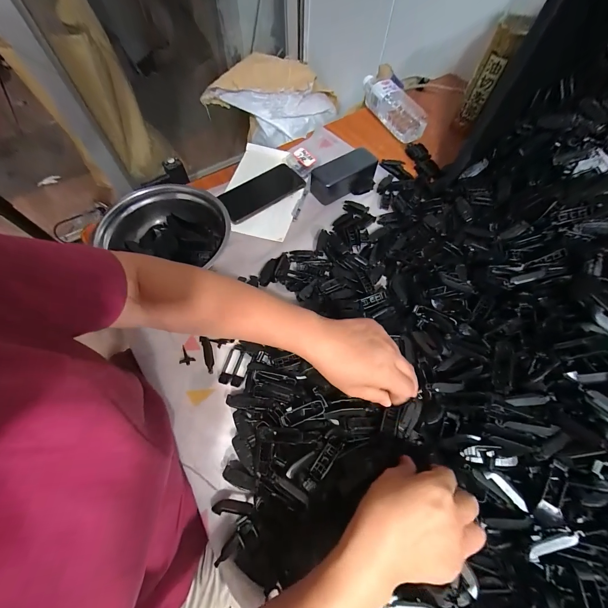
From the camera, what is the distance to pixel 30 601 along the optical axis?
147 mm

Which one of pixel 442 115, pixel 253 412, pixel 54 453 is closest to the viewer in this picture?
pixel 54 453

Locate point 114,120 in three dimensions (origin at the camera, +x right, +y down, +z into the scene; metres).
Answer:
(-0.732, -0.711, 1.080)

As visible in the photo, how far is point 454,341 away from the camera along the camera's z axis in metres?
0.344

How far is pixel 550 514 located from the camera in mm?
259

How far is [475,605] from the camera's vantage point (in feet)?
0.845

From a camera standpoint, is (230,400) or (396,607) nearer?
(396,607)

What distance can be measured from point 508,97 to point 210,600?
0.779 metres

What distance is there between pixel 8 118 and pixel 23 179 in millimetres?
251

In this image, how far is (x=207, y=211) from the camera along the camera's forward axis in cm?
48.1

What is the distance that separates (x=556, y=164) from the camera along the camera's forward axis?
412 millimetres

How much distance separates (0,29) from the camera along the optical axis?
73.9 cm

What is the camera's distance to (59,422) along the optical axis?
0.589ft

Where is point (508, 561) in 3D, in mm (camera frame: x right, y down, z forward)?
(200, 251, 272)

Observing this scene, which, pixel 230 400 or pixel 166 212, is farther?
pixel 166 212

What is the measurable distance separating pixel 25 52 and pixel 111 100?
26.3 centimetres

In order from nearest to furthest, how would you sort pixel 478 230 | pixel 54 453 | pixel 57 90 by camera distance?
pixel 54 453
pixel 478 230
pixel 57 90

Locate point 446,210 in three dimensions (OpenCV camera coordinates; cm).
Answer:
(24.3, -16.0, 47.6)

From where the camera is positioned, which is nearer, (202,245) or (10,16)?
(202,245)

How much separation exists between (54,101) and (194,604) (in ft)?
4.496

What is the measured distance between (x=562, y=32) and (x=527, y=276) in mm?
286

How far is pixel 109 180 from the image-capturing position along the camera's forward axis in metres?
1.206

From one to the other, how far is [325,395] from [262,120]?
42.60 inches
